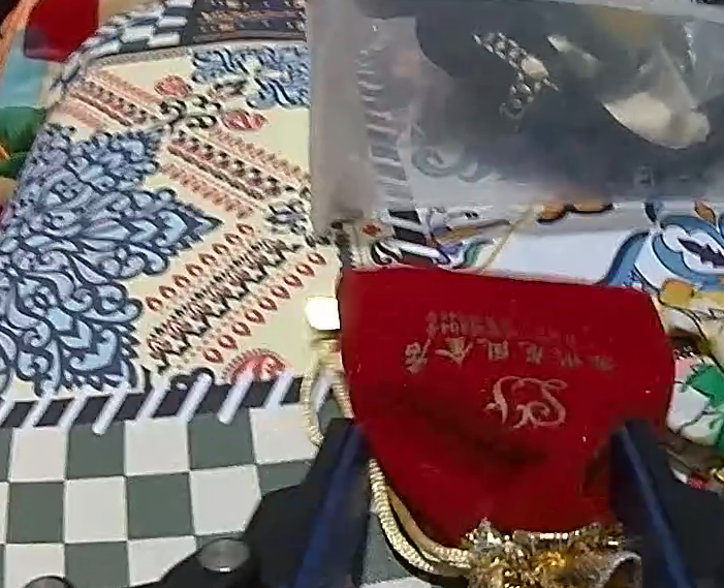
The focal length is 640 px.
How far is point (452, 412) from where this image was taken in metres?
0.116

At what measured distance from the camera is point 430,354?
120 mm

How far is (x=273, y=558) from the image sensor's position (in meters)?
0.084

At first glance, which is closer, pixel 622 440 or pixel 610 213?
pixel 622 440

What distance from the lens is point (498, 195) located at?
18.6 centimetres

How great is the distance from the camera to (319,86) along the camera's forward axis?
147 mm

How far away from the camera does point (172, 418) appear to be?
13.9 centimetres

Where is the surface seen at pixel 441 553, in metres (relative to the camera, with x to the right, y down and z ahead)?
(0.013, 0.049, 0.112)

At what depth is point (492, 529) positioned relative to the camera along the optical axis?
0.358ft

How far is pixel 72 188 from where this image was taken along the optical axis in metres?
0.192

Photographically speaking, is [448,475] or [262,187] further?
[262,187]

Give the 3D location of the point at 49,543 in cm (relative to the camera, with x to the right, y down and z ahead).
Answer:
(-6.9, 5.2, 11.6)

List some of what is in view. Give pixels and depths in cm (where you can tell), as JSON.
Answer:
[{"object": "red drawstring pouch", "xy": [503, 372], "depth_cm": 11.7}, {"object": "clear plastic bin", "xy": [595, 92]}, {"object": "bed", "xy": [101, 507], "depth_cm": 12.3}]

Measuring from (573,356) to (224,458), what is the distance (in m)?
0.077

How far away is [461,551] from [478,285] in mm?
53

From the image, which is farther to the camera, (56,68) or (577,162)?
(56,68)

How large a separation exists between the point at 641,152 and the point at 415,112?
0.074 m

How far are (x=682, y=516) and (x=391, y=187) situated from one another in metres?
0.122
